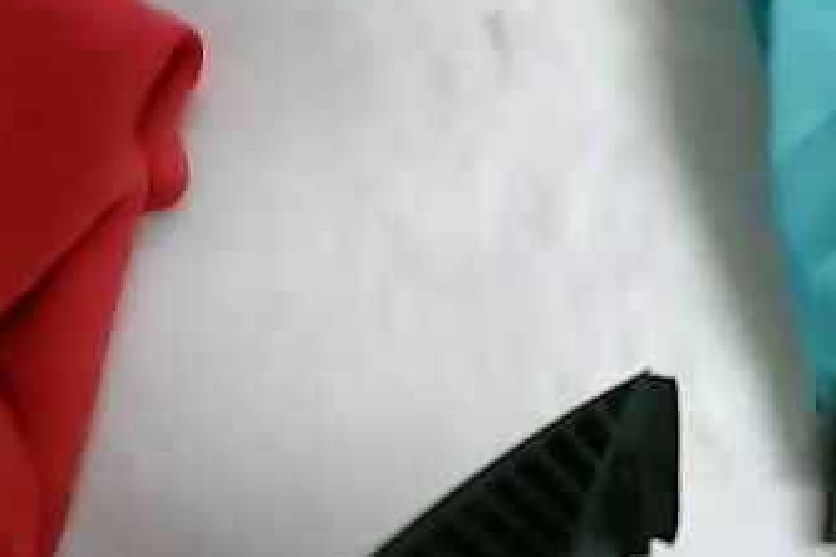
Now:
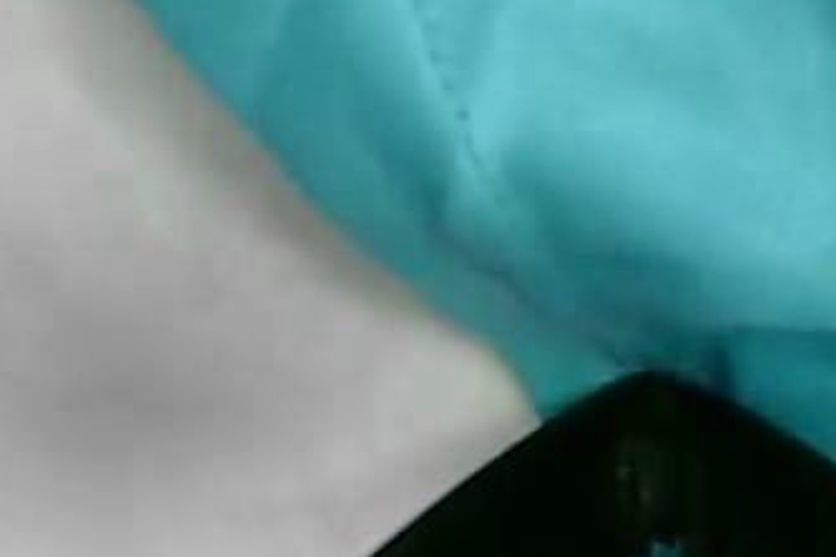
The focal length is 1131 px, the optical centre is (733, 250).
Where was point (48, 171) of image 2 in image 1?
[427, 222]
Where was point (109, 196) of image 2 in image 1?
[459, 235]
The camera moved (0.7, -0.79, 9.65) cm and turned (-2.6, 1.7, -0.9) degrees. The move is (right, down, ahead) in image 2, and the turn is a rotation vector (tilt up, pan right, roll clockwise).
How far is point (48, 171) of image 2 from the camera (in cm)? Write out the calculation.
Match in image 1: (427, 222)
Lens distortion: small
Without the rotation = (427, 222) rotated by (2.6, -1.7, 0.9) degrees = (391, 165)
Shift in x = 391 - 48 = 343 px
Pixels from centre = 391 - 733 = -342 px
Depth = (focal length * move right - pixels from centre * move ahead) / shift = (1131 * 0.7 - (-342) * 9.65) / 343 = (791.7 - (-3300.3)) / 343 = 4092 / 343 = 11.9 cm
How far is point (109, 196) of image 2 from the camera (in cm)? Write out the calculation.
Match in image 1: (459, 235)
Lens distortion: small
Without the rotation = (459, 235) rotated by (2.6, -1.7, 0.9) degrees = (423, 179)
Shift in x = 423 - 109 = 314 px
Pixels from centre = 423 - 733 = -310 px
Depth = (focal length * move right - pixels from centre * move ahead) / shift = (1131 * 0.7 - (-310) * 9.65) / 314 = (791.7 - (-2991.5)) / 314 = 3783.2 / 314 = 12.0 cm
